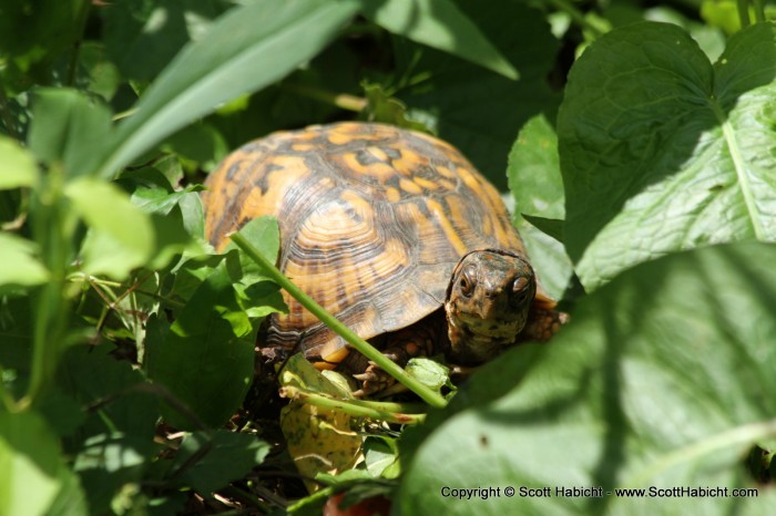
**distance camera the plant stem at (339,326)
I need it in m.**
0.381

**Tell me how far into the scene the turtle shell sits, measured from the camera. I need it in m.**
0.491

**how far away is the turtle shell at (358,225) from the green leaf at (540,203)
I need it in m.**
0.068

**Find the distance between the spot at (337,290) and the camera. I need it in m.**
0.482

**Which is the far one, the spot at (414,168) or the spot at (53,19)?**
spot at (414,168)

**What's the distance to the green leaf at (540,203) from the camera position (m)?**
0.486

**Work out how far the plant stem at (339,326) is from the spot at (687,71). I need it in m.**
0.146

